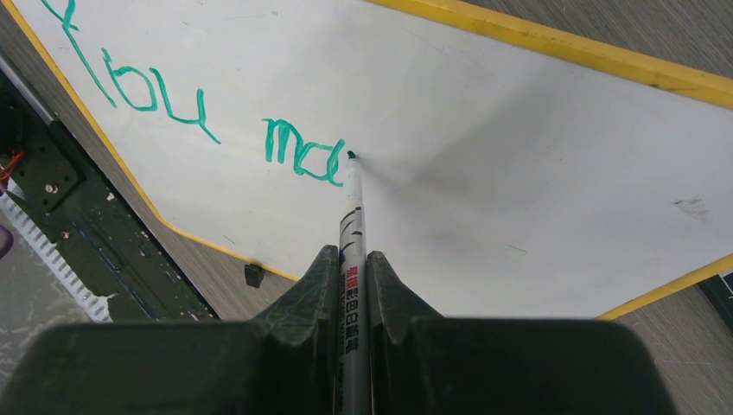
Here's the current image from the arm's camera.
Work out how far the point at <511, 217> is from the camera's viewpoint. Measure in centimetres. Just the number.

17.5

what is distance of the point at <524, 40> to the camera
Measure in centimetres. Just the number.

10.9

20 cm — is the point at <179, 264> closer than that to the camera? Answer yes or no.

no

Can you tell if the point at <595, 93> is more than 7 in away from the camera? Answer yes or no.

no

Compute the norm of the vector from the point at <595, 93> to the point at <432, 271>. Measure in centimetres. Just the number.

14.9

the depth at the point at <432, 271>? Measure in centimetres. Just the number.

24.2

